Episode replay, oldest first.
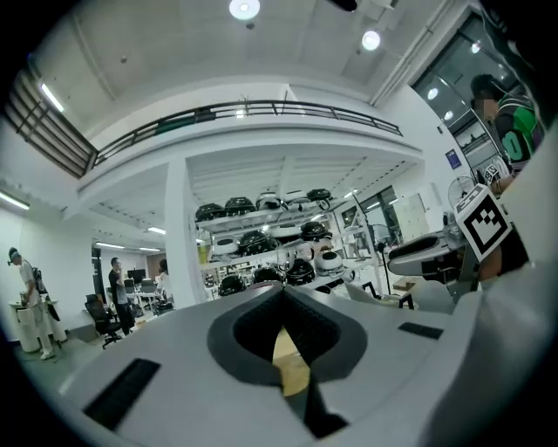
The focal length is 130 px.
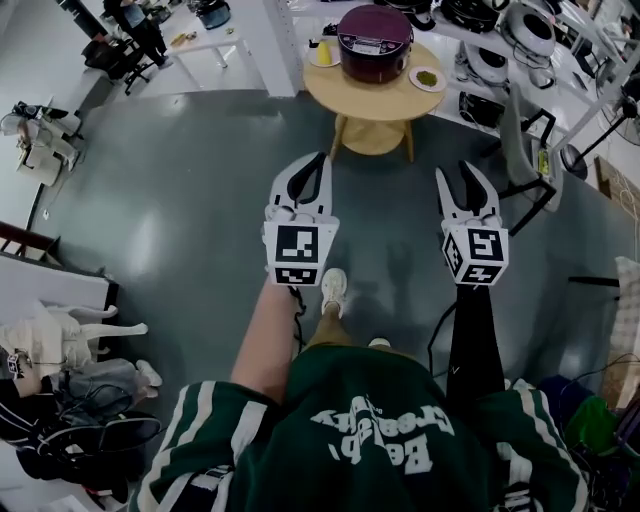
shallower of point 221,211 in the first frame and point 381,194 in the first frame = point 221,211 in the first frame
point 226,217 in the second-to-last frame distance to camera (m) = 1.25
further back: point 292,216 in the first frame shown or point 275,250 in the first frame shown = point 292,216 in the first frame shown
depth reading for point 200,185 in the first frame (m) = 2.21
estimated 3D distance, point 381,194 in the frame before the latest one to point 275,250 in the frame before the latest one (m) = 5.29
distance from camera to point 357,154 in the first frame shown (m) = 1.95
